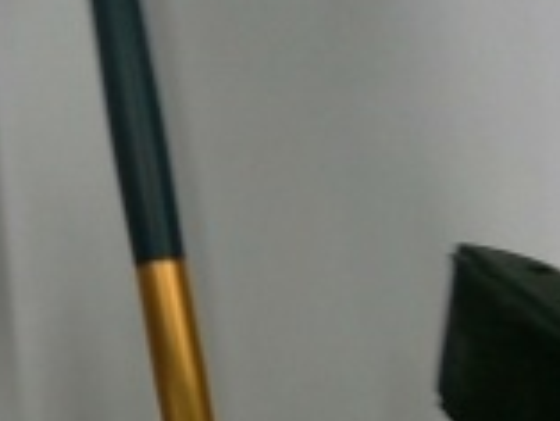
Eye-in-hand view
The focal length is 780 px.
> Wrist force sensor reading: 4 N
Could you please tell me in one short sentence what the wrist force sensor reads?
The wrist force sensor reads 4 N.
> Checking: how far is the spot at pixel (126, 276) from my camera right now? A rough figure will do. Reply in plain English.
It's about 6 in away.
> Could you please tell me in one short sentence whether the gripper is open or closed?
I can't tell for sure, because at most one dark part at the edge could be a gripper finger.
> If I'm looking through this camera, how far away is the point seen at (126, 90)? A rough figure will do. Reply in plain English.
4 in.
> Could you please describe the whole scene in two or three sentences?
A slender rod, dark teal in its upper part and shiny gold in its lower part, lies against a plain grey surface. A dark, blocky shape reaches into view at the lower right. The picture is rather blurry, and little else can be seen.
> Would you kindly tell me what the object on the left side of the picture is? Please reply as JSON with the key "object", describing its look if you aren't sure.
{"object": "a slender two-tone rod, dark teal above and gold below"}
